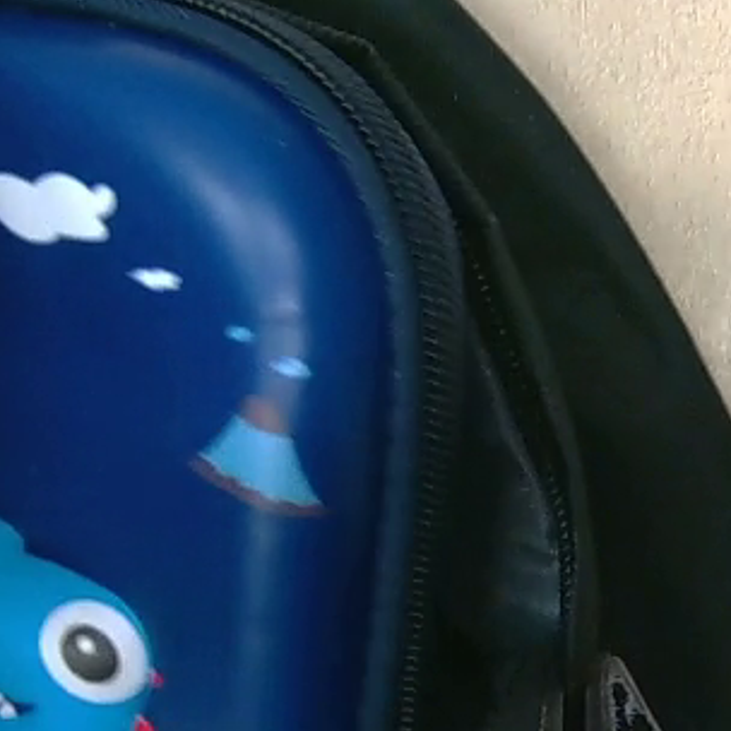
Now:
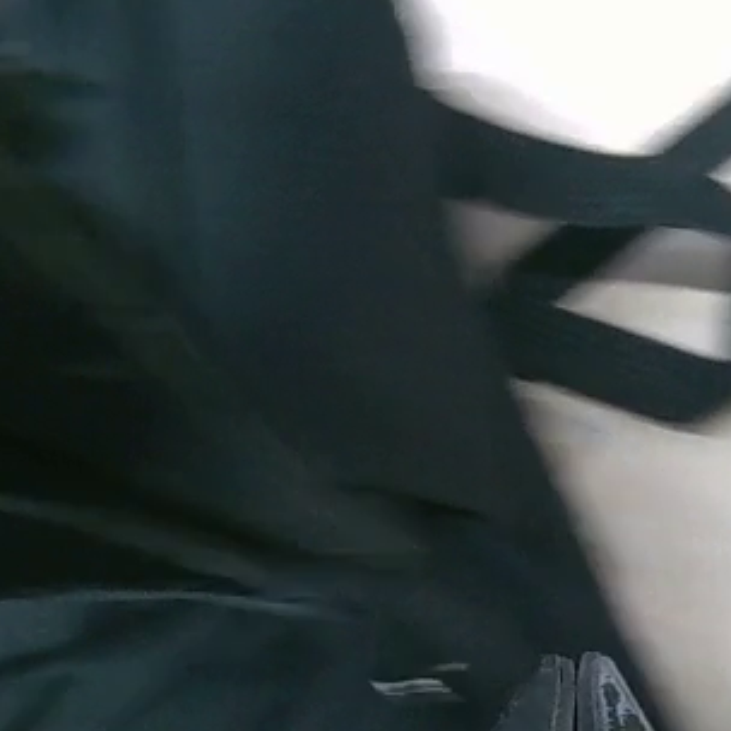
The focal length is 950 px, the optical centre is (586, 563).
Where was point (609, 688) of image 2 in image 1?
on the gripper
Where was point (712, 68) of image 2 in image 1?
out of view
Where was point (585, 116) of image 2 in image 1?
out of view
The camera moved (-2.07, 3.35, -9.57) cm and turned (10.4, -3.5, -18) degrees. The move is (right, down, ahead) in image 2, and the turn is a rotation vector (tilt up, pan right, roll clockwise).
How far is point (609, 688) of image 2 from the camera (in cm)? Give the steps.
Same point in image 1: it moves with the camera, so can't triangulate
Depth by eye ≈ 12.6 cm
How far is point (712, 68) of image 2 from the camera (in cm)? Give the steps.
Same point in image 1: out of view, so can't triangulate
Depth by eye ≈ 30.7 cm
